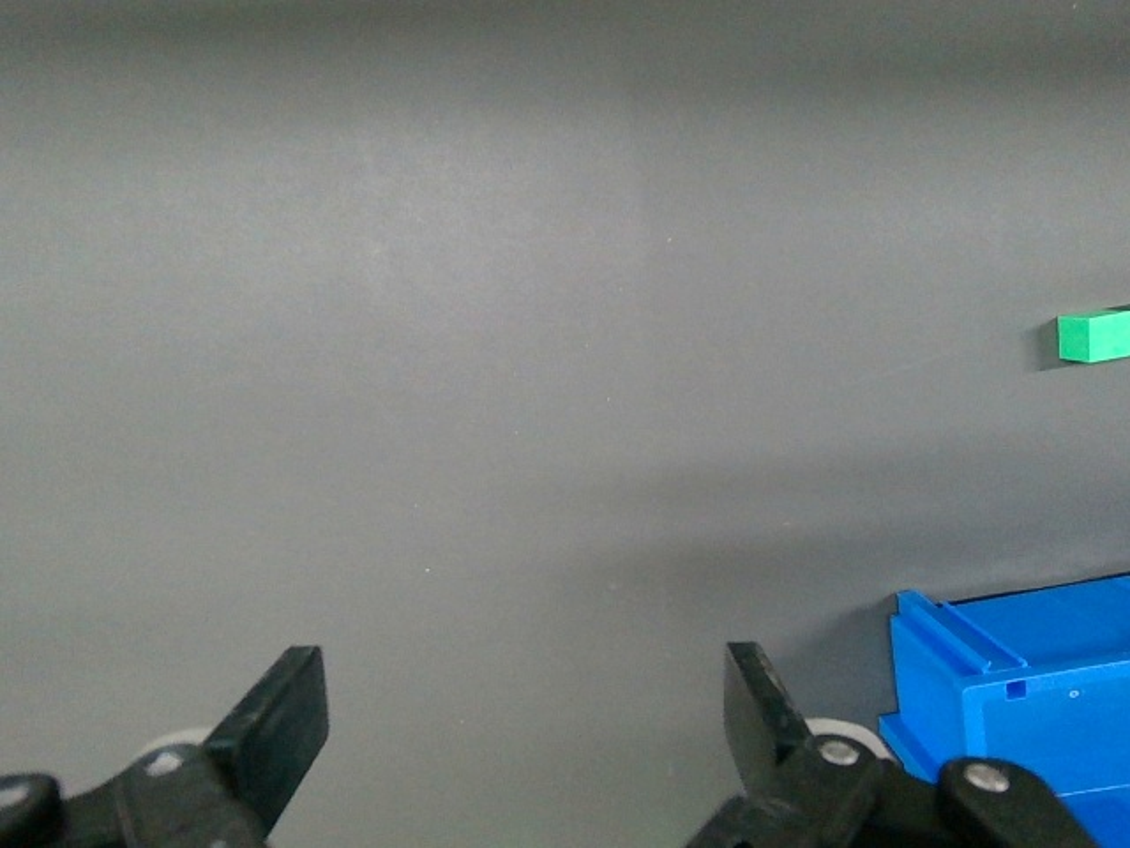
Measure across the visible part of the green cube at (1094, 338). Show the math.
Real size ≈ 3.9 cm
Edge pixels: (1093, 312), (1096, 362)
Size in pixels = √((1096 − 1093)² + (362 − 312)²) = 50 px
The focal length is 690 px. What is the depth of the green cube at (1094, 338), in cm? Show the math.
Depth = focal length × real size ÷ size in pixels = 690 × 3.9 ÷ 50 = 53.8 cm
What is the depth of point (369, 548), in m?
0.583
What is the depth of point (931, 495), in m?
0.579
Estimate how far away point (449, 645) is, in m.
0.598
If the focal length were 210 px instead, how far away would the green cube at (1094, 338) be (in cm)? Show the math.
Depth = focal length × real size ÷ size in pixels = 210 × 3.9 ÷ 50 = 16.4 cm
